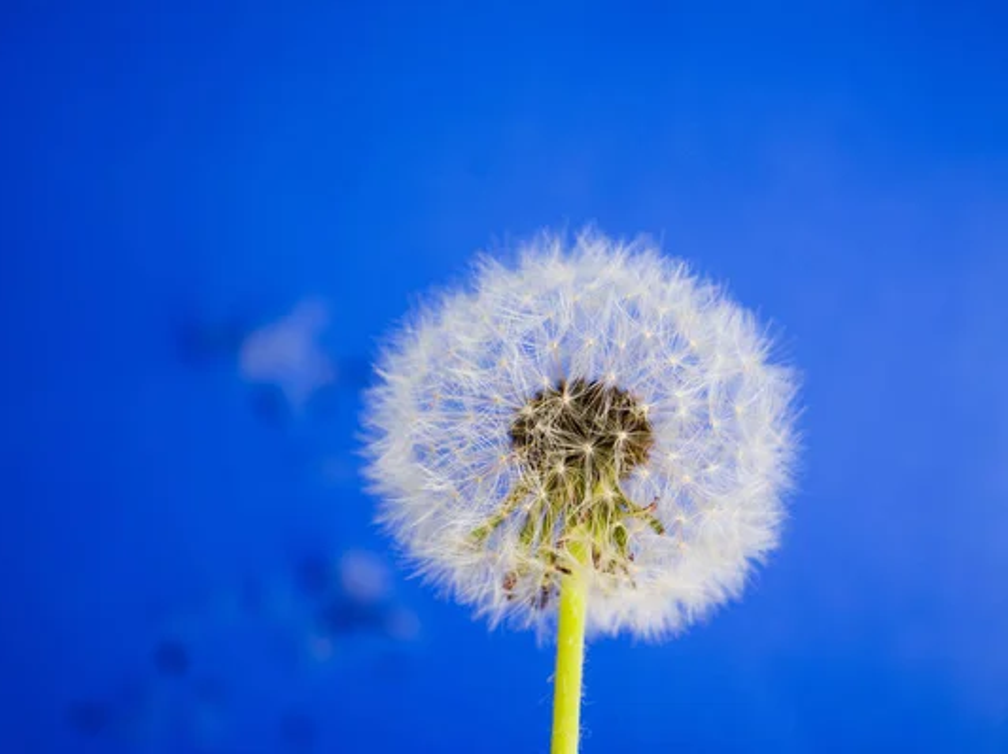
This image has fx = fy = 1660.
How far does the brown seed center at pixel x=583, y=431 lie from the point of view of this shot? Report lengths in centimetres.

16.4

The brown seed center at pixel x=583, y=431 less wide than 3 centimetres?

yes

